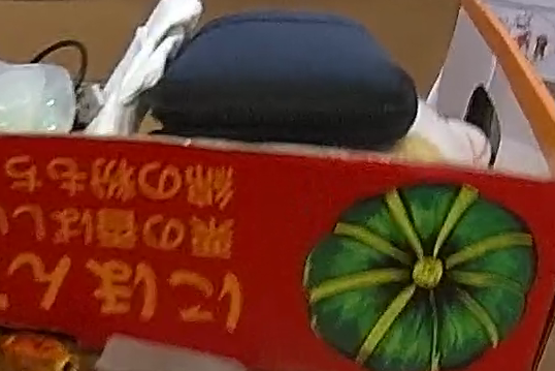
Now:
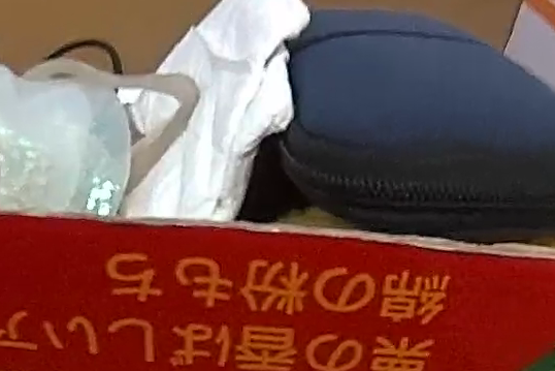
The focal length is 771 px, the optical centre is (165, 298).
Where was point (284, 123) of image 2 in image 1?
[155, 79]
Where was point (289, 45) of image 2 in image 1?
[185, 30]
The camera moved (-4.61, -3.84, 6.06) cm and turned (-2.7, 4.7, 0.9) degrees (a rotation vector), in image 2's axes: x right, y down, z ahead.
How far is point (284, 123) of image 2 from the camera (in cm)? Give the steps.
Match in image 1: (155, 79)
Lens distortion: too large to triangulate
Estimated depth: about 15.2 cm
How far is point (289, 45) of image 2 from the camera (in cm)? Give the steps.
Match in image 1: (185, 30)
Lens distortion: too large to triangulate
Estimated depth: about 17.4 cm
